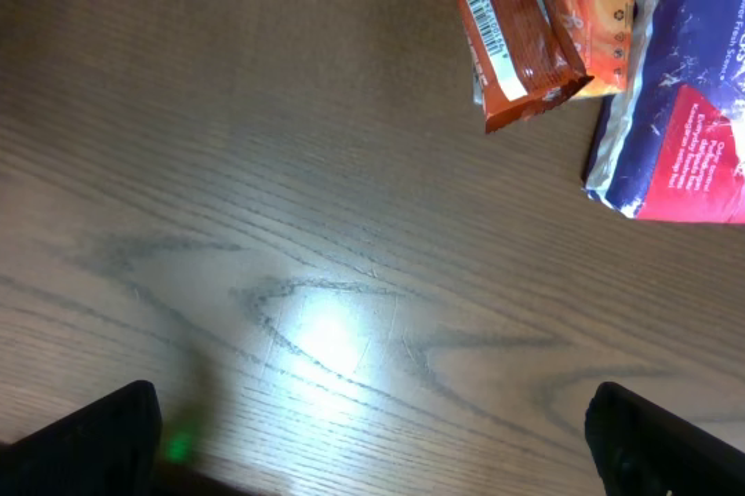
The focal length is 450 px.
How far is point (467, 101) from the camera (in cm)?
25.1
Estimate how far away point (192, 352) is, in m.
0.300
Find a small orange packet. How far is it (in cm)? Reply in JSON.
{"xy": [531, 75], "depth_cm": 20.1}
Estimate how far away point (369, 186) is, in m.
0.266
